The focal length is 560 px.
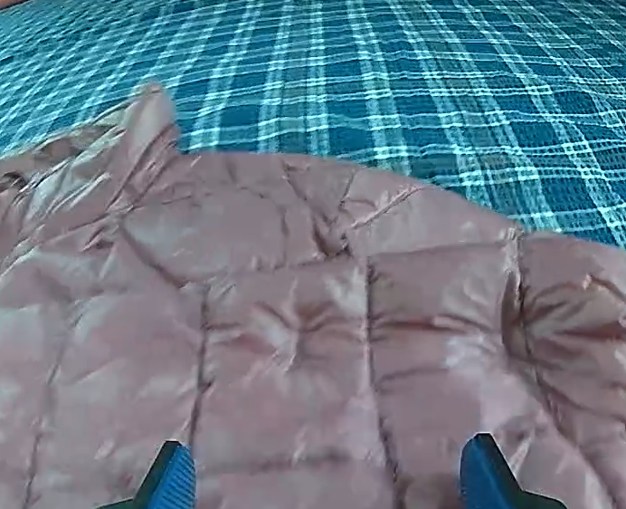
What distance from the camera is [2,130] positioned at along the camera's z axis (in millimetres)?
399

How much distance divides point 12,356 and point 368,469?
0.446ft

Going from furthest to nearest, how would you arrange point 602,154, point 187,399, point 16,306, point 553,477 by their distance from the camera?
1. point 602,154
2. point 16,306
3. point 187,399
4. point 553,477

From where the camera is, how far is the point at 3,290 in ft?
0.70

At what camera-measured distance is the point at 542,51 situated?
369 millimetres

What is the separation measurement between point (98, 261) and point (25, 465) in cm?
9.6

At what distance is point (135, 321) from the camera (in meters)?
0.19

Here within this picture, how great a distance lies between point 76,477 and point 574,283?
0.536ft

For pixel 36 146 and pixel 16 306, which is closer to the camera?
pixel 16 306

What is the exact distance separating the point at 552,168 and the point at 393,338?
5.97 inches

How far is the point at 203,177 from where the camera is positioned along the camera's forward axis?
25.5 centimetres

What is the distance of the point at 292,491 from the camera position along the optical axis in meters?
0.13

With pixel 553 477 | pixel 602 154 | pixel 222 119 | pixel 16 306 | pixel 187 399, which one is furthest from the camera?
pixel 222 119

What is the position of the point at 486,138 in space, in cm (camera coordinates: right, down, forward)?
(9.2, -6.4, 28.4)

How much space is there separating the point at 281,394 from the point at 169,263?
81 mm

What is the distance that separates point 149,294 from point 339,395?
85 mm

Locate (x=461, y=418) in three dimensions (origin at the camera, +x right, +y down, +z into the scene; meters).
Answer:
(0.040, 0.043, 0.139)

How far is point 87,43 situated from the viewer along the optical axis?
0.55 m

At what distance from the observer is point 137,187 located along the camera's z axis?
9.95 inches

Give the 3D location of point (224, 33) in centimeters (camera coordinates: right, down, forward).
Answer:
(-8.0, -20.1, 47.1)

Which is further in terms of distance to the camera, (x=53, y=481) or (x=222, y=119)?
(x=222, y=119)

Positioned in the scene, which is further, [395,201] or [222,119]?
[222,119]

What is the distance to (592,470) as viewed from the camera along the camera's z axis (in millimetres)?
118
